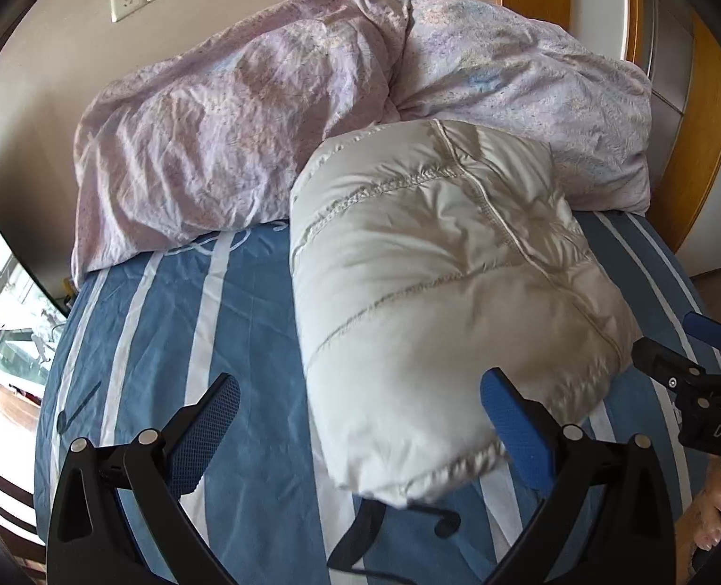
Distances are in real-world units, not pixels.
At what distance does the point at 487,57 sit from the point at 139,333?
57.0 cm

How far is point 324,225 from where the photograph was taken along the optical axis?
197mm

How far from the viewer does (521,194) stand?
0.199 metres

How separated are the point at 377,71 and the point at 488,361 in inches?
13.65

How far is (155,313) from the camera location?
0.992ft

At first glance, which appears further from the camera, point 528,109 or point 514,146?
point 528,109

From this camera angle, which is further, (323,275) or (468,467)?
(323,275)

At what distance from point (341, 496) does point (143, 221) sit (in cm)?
41.4

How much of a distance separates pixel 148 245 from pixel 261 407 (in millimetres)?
307

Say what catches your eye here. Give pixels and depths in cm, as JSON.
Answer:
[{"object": "cream quilted puffer jacket", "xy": [436, 285], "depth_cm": 14.9}, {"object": "crumpled lilac duvet", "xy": [249, 125], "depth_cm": 28.5}, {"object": "blue striped bed", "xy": [172, 323], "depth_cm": 29.2}]

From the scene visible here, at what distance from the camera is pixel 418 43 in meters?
0.277

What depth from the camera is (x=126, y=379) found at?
0.244 meters

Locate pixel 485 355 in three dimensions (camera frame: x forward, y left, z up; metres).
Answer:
(0.123, -0.058, -0.029)

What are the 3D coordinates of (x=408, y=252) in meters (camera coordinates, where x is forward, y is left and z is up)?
(0.164, -0.027, 0.023)

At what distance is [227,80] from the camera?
0.860ft

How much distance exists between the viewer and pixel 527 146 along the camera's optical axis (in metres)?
0.203

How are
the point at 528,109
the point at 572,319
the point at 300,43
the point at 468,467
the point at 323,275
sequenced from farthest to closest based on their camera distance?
the point at 528,109 → the point at 300,43 → the point at 323,275 → the point at 572,319 → the point at 468,467

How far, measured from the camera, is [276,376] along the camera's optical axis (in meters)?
0.253
